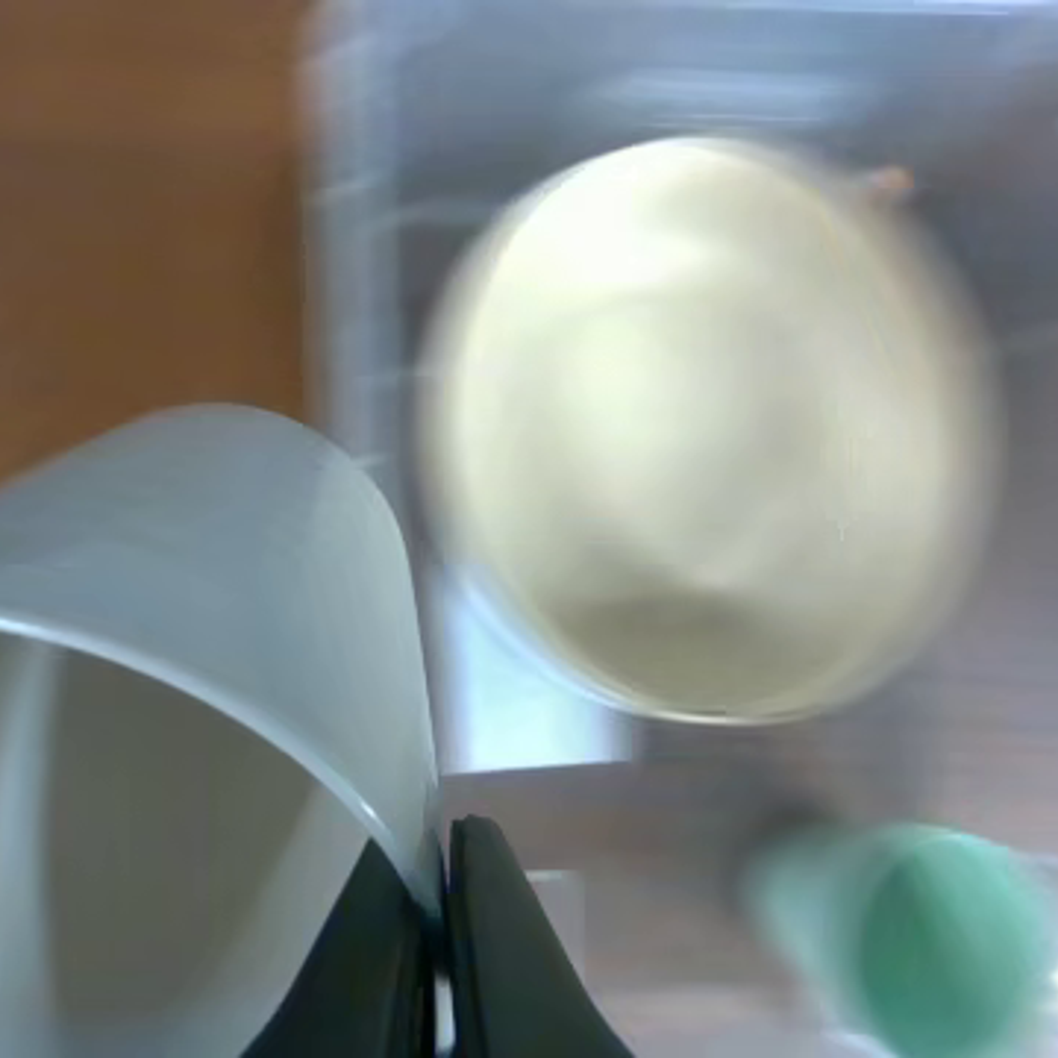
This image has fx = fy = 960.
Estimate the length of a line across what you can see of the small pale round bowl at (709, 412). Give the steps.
Actual span ~ 20.3 cm
Opposite edges: (709, 139), (709, 721)
Span in pixels = 721 - 139 = 582 px
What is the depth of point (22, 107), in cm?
39.6
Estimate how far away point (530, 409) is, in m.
0.361
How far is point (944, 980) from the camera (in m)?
0.310
